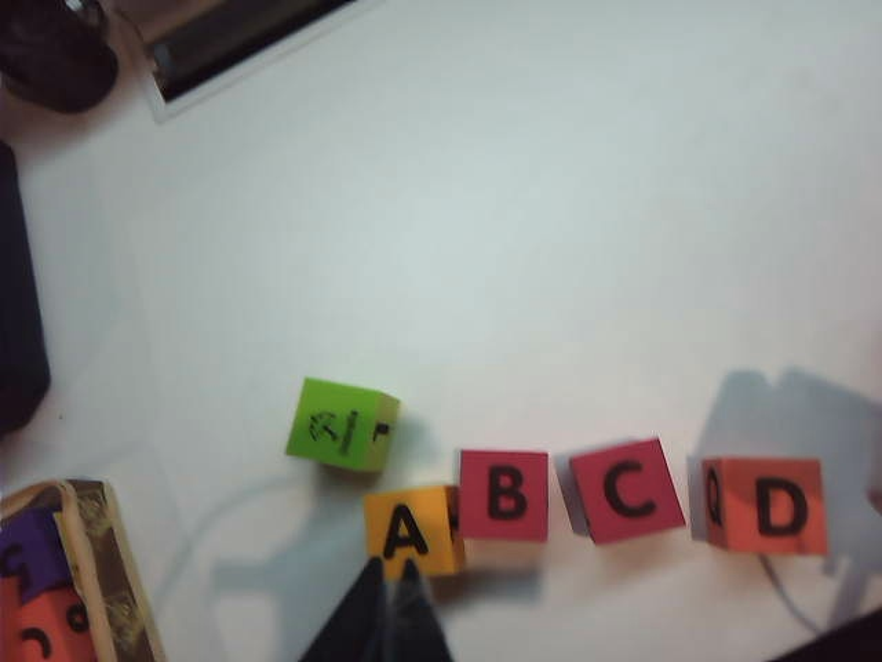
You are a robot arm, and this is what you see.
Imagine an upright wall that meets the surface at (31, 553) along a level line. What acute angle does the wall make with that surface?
~89 degrees
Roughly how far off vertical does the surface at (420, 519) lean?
~88 degrees
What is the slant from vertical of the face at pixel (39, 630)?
~89 degrees
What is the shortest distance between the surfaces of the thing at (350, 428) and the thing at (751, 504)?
~0.193 metres
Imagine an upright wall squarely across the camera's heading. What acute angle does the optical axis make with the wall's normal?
~73 degrees
